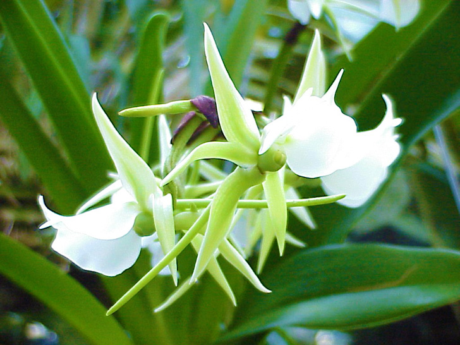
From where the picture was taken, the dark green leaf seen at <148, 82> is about 0.328 m away.
